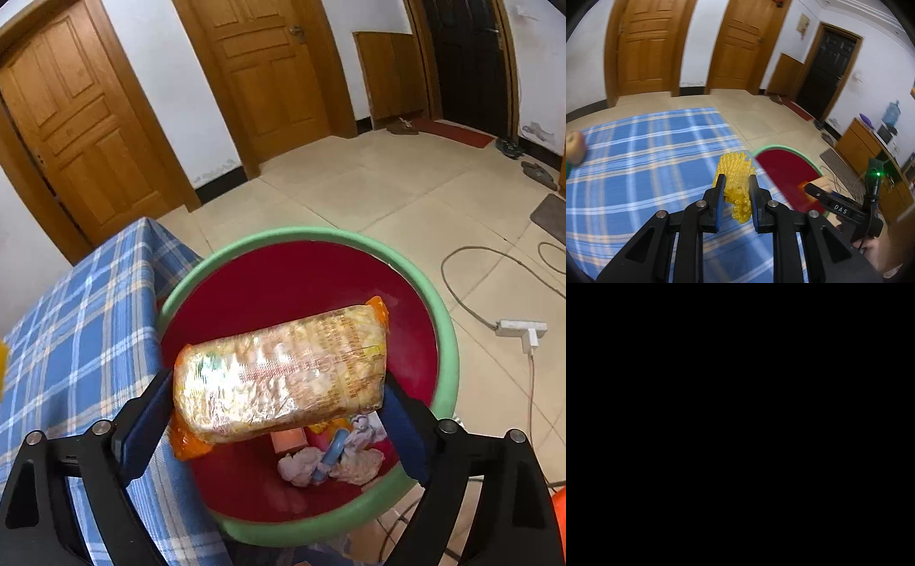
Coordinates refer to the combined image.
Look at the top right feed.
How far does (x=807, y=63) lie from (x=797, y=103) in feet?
3.066

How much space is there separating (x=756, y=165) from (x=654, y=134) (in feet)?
0.758

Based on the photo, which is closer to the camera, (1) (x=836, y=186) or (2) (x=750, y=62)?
(1) (x=836, y=186)

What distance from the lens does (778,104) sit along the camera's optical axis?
7.297 feet

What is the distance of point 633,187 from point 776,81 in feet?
8.418

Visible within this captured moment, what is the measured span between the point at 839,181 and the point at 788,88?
2.091 meters

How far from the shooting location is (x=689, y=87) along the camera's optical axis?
1.536 metres

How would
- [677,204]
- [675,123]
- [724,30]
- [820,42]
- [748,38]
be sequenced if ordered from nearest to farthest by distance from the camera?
[677,204] → [675,123] → [724,30] → [748,38] → [820,42]

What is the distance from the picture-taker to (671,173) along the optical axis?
0.201 m

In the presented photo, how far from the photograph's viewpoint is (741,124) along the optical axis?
4.651 feet

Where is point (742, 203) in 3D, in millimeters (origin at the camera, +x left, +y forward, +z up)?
(-3, 98, -47)

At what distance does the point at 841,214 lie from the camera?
126mm

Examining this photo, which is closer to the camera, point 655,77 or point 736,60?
point 655,77

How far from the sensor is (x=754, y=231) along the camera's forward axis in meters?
0.167

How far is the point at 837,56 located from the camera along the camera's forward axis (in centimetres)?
162.4

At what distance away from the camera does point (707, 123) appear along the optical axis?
0.332 metres

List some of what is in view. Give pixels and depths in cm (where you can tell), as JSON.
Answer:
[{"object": "yellow foam fruit net", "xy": [734, 174]}, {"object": "apple", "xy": [573, 148]}, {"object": "blue plaid tablecloth", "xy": [642, 174], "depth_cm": 17.9}]

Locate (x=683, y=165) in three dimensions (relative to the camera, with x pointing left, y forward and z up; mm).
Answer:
(97, 221, -38)
